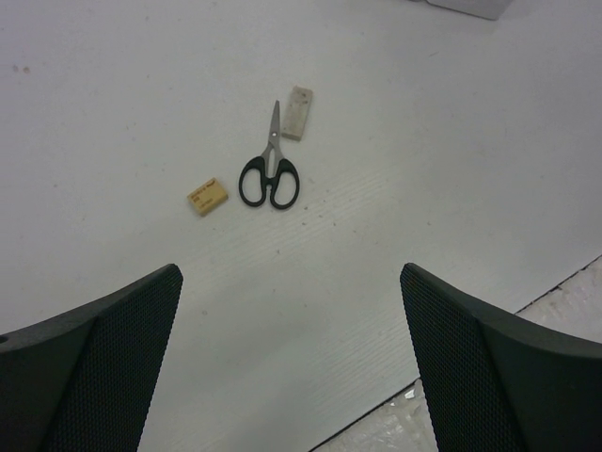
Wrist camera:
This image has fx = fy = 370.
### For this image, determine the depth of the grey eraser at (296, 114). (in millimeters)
368 millimetres.

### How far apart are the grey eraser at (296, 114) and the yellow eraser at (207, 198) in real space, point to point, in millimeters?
122 millimetres.

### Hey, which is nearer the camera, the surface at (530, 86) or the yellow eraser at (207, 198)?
The yellow eraser at (207, 198).

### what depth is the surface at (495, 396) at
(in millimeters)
77 millimetres.

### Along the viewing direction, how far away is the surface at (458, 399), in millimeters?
95 millimetres.

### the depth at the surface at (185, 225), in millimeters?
346 millimetres.

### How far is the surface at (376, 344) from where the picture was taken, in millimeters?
333 millimetres.

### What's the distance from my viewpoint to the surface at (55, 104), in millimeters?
365 millimetres.

